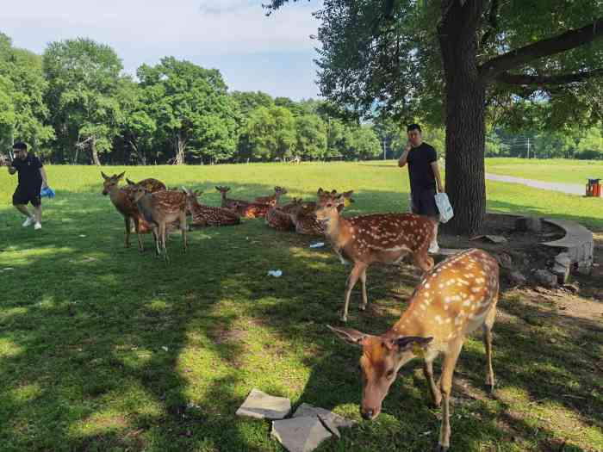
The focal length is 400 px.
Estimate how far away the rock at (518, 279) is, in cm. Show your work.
Opposite edges: (510, 278), (526, 278)
True size ≈ 26.5 cm
Size in the image = 526 - 510 = 16 px
Depth = focal length * true size / size in the image = 400 * 26.5 / 16 = 662.5 cm
